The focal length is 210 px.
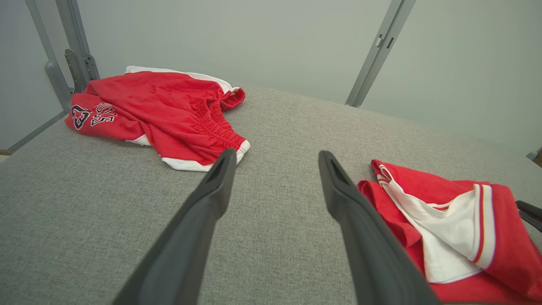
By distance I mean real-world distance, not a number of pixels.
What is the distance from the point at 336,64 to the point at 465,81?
0.47m

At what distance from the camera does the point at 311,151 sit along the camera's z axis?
0.973ft

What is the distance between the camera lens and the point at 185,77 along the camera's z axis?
0.37 m

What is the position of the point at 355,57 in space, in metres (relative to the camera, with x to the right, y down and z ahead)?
(0.277, -0.287, 0.668)

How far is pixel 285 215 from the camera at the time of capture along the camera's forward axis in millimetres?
215

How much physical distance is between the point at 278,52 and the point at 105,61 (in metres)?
0.56

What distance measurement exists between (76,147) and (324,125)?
1.128 ft

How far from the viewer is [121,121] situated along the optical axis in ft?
0.80

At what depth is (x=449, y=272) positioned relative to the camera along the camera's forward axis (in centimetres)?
19.4

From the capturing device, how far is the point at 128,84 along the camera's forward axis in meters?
0.32

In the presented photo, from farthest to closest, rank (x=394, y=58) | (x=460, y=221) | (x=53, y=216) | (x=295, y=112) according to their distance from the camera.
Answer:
(x=394, y=58) > (x=295, y=112) > (x=460, y=221) > (x=53, y=216)

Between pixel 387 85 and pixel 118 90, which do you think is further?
pixel 387 85

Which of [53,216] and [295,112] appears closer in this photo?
[53,216]

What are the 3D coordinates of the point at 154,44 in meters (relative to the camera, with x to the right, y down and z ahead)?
(-0.347, -0.304, 0.611)

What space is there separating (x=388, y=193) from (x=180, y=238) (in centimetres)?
26.0

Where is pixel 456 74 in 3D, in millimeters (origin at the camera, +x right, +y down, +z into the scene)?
(641, -242, 683)

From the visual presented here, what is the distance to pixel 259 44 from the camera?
2.027 feet

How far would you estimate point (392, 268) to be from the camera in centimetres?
5.8

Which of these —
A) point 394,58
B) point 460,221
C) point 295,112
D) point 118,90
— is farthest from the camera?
point 394,58

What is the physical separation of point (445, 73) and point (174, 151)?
0.88m

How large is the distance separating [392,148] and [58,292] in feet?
1.40

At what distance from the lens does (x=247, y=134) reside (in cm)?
29.7

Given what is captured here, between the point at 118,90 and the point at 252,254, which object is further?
the point at 118,90
